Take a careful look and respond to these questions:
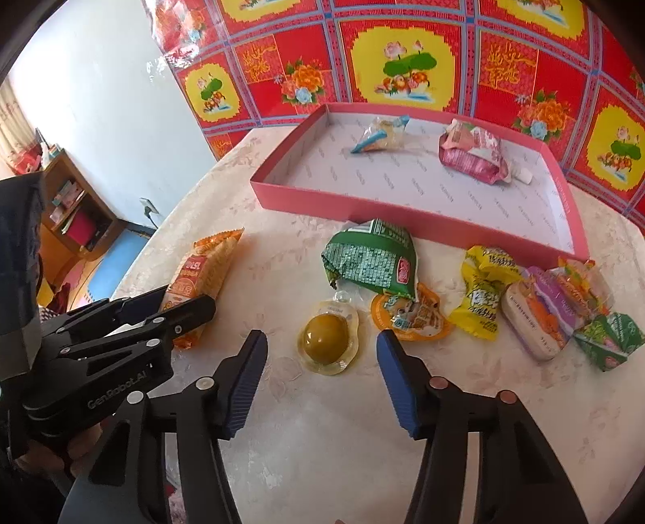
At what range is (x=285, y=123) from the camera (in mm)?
330

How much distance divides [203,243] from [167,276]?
0.06 m

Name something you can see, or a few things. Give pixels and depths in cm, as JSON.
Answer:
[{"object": "untouched jelly cup", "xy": [327, 338], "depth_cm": 12.9}]

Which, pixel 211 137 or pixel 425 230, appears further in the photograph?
pixel 211 137

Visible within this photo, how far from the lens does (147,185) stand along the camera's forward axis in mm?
697

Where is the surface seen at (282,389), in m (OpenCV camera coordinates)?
(-0.024, 0.075, 0.132)

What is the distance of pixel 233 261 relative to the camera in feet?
0.64

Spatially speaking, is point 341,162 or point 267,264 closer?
point 267,264

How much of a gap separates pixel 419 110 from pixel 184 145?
0.48 metres

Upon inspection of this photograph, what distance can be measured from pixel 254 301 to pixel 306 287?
0.04 meters

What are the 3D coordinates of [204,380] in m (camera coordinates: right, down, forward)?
(-0.041, 0.041, 0.072)

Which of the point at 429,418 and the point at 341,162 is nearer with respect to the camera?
the point at 429,418

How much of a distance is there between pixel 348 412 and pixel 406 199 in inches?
6.57

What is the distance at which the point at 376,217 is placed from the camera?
6.76 inches

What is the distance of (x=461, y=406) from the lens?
0.06m

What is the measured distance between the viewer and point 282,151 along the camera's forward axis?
23.1 cm

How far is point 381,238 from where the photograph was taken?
14.1cm

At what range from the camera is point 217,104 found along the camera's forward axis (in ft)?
1.06
